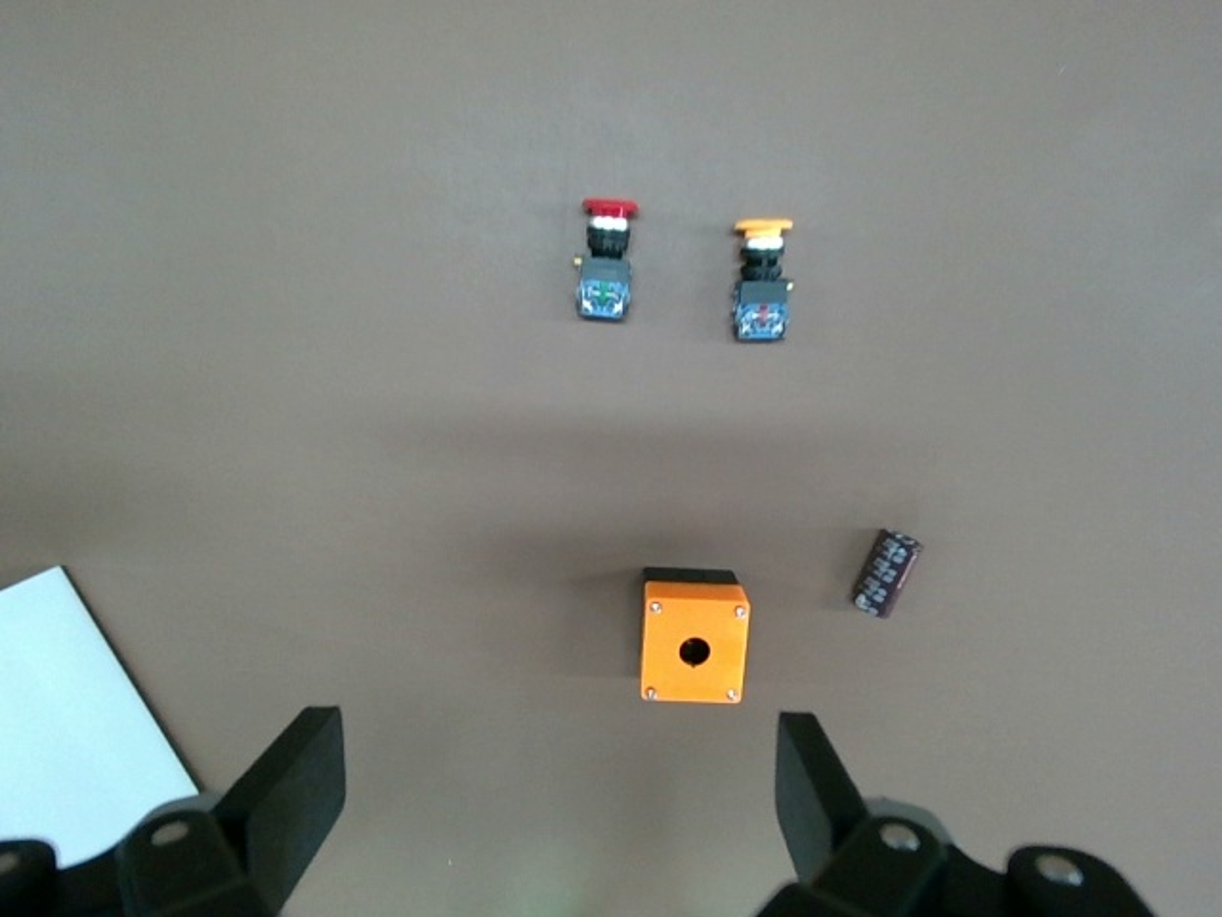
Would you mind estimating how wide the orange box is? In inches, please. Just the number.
3
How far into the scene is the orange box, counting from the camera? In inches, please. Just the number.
20
